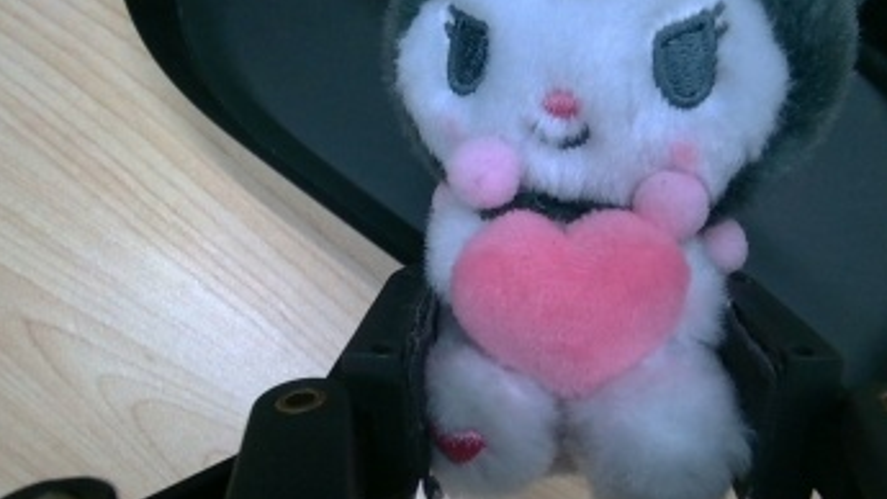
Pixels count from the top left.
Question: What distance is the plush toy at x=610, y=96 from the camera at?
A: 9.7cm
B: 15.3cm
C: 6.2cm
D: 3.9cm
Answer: C: 6.2cm

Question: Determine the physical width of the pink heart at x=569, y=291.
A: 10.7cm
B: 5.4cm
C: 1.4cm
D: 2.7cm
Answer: D: 2.7cm

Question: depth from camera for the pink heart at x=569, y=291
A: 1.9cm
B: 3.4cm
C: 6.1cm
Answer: C: 6.1cm

